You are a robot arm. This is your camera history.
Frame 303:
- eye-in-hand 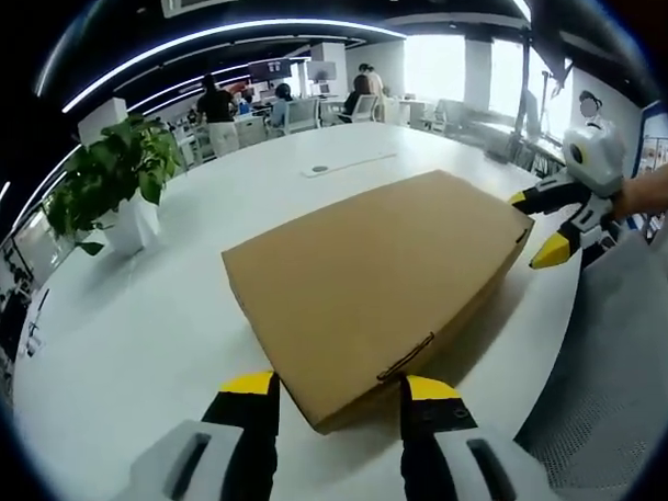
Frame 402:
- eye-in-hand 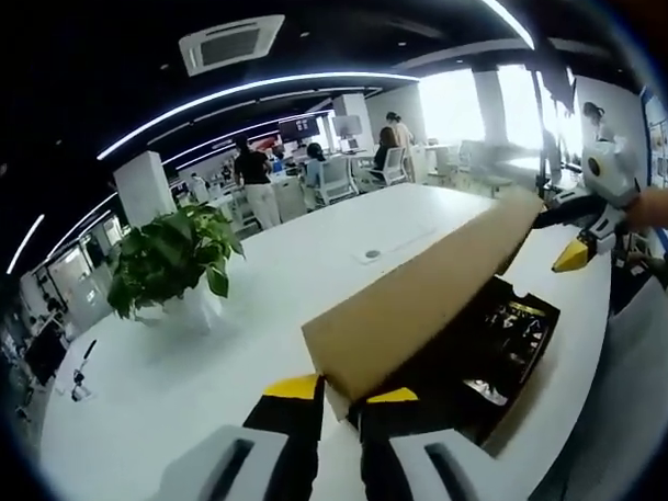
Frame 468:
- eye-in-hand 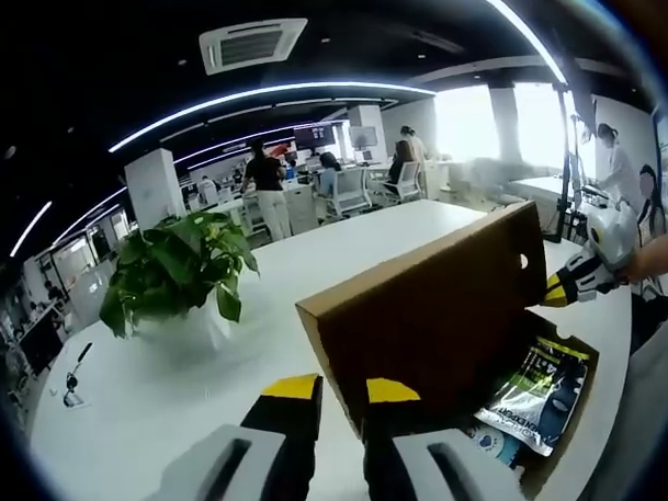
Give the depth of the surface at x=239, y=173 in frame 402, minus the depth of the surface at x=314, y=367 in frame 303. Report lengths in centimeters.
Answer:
241.4
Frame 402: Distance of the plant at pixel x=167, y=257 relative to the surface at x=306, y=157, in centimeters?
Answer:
293.5
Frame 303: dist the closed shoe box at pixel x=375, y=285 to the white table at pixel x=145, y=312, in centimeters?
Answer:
34.0
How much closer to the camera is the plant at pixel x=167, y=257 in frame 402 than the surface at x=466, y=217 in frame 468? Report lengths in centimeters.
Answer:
54.8
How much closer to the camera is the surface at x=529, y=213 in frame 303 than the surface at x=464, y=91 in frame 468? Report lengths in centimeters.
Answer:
321.5
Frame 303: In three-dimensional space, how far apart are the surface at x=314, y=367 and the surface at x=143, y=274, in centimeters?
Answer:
41.6
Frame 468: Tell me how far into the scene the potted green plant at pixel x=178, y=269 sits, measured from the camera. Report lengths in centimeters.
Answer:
29.6
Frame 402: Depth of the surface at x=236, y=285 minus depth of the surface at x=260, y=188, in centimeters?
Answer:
-193.5
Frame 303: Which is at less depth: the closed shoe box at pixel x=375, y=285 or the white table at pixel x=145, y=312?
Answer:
closed shoe box
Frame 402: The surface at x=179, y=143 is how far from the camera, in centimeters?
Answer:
459.1
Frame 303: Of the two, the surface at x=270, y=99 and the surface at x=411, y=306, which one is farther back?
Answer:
surface at x=270, y=99
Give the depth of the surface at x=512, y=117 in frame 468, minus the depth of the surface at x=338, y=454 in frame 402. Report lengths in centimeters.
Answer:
258.6
